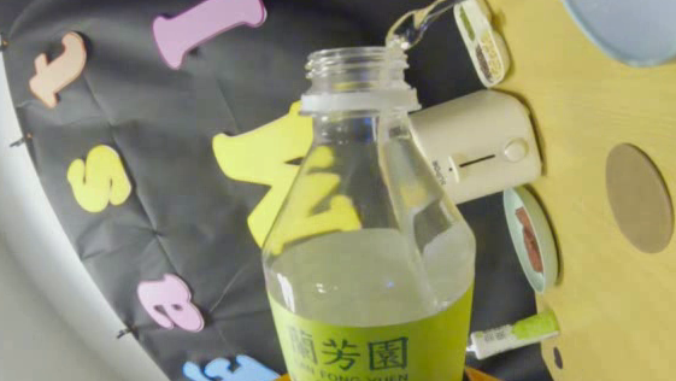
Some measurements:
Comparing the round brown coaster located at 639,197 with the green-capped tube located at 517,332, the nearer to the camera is the round brown coaster.
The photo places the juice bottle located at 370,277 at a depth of 8.3 cm.
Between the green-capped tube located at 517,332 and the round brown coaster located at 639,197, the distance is 58.8 cm.
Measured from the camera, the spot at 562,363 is 73.1 cm away.
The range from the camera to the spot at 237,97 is 79.7 cm.
